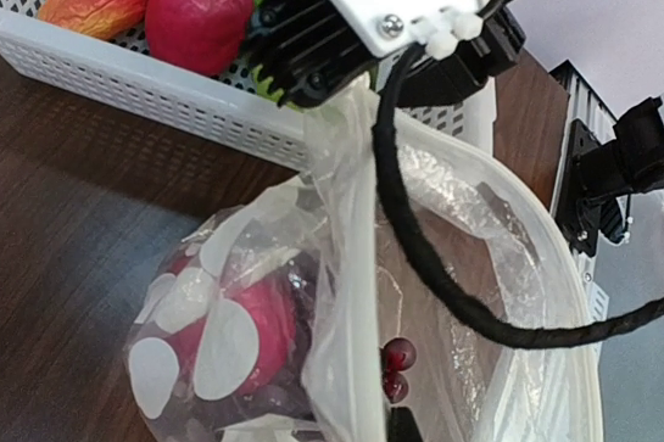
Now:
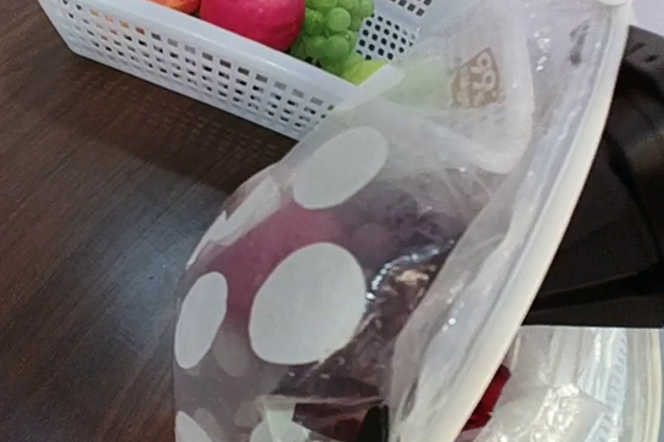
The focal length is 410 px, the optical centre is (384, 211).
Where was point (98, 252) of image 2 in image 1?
[57, 283]
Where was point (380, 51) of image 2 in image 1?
hidden
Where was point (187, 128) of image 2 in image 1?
[137, 147]
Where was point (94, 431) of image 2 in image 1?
out of view
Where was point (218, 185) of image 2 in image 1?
[170, 206]
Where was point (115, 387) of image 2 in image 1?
[85, 415]
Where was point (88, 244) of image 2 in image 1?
[47, 275]
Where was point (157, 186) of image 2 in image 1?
[110, 211]
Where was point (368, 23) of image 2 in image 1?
hidden
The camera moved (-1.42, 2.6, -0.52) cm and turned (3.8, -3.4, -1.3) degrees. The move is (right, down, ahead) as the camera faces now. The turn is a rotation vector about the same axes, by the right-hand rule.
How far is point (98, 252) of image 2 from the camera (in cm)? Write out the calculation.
Same point in image 1: (57, 283)
Lens distortion: too large to triangulate
Depth ≈ 19.3 cm
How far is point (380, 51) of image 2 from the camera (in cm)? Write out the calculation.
Same point in image 1: hidden, so can't triangulate
Depth ≈ 35.7 cm
